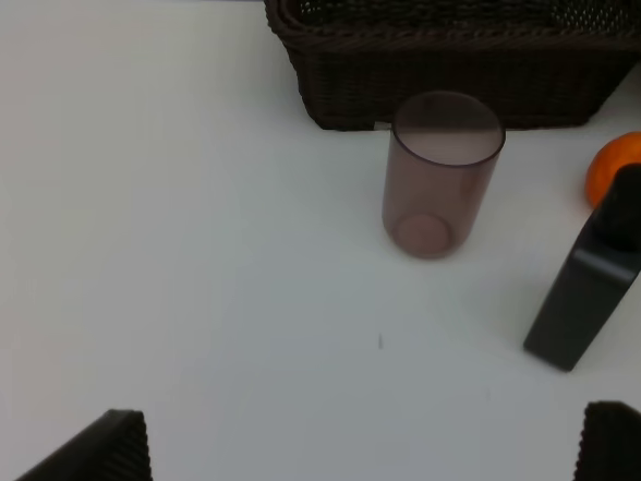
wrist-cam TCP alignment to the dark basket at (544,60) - 13.6 cm right, then 2.5 cm up
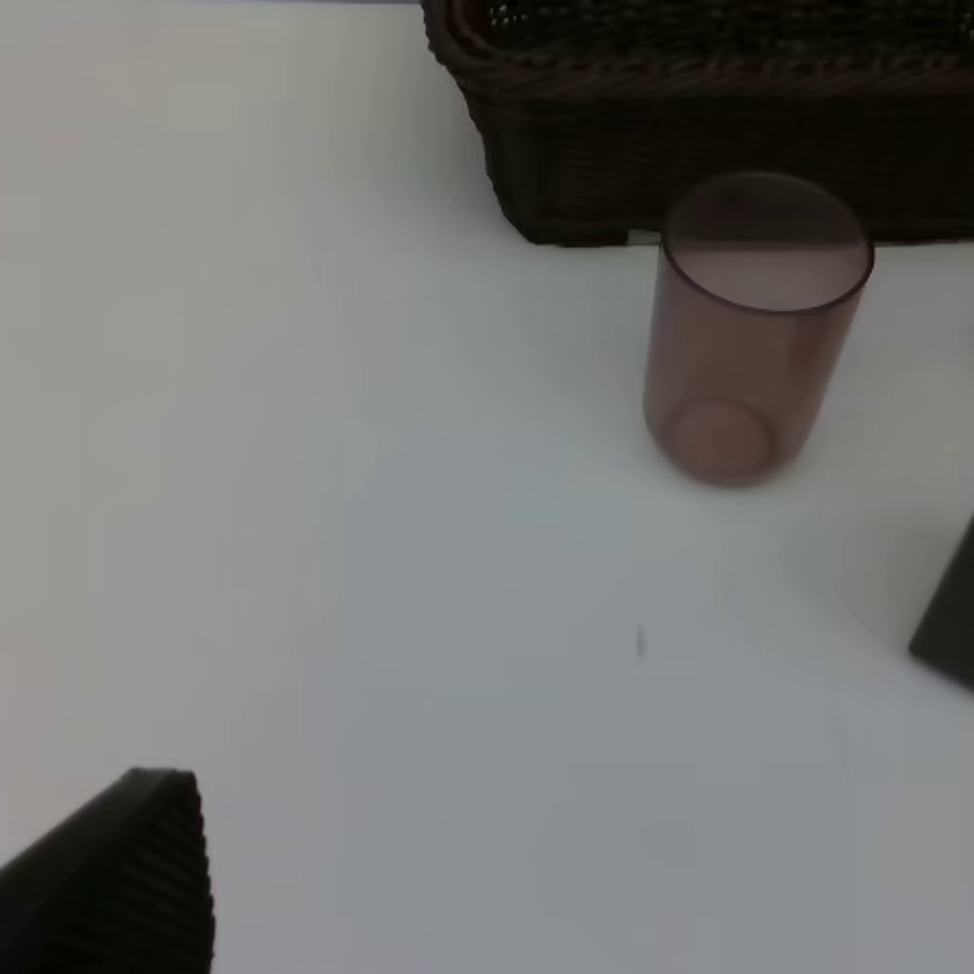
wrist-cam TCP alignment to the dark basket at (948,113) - 13.6 cm right, then 2.5 cm up
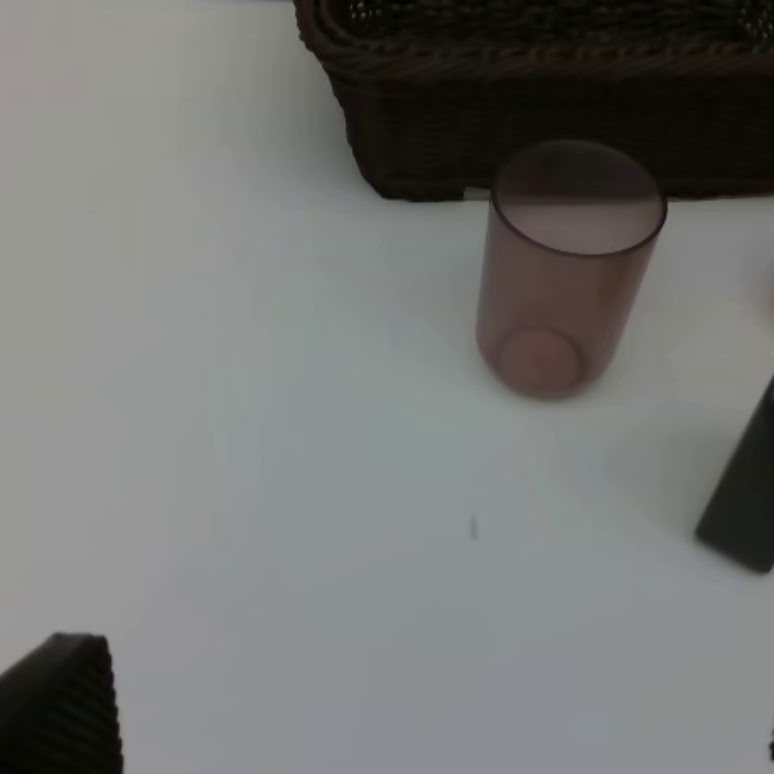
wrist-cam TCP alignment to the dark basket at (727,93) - 13.7 cm right, then 2.5 cm up
